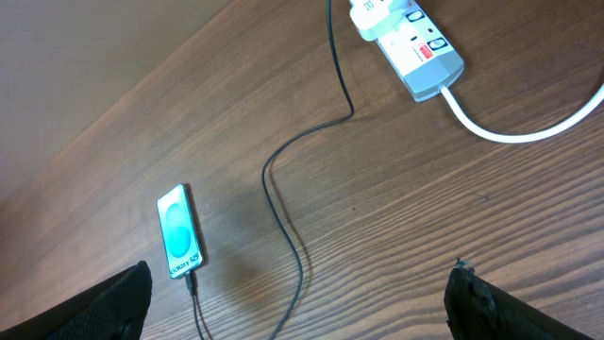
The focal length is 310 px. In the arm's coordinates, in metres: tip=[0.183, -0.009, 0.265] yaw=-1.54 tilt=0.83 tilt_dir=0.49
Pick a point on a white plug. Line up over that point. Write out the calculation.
White plug: pixel (376, 14)
Spot straight below the gripper: (410, 269)
Error right in the picture ≈ -0.006 m
Error up in the picture ≈ 0.300 m
Picture right, in the arm's axes = (cos(yaw), sin(yaw)) = (cos(-1.54), sin(-1.54)) = (0.031, -1.000)
Picture up, in the arm's axes = (-sin(yaw), cos(yaw)) = (1.000, 0.031)
Move = error right × picture right + error up × picture up = -0.006 × (0.031, -1.000) + 0.300 × (1.000, 0.031) = (0.300, 0.015) m
New position = tip + move = (0.183, -0.009) + (0.300, 0.015) = (0.483, 0.006) m
Length of the move = √(0.300² + 0.015²) = 0.300 m
Lined up to begin with (within 0.02 m)? 0.300 ≥ 0.02, so no
